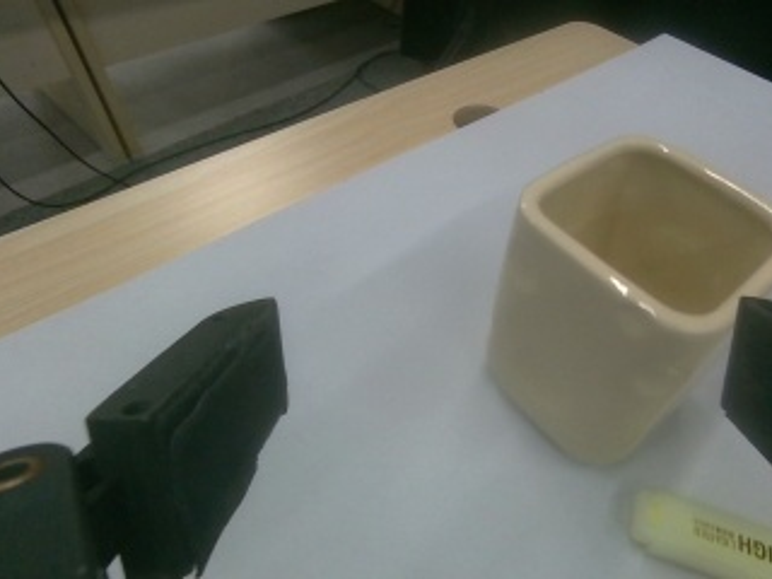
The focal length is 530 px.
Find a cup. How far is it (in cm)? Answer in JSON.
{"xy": [628, 300], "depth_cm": 15.4}
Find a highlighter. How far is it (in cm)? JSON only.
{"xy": [724, 546], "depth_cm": 20.1}
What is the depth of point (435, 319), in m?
0.276
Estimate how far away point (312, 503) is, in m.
0.212
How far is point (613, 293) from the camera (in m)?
0.157
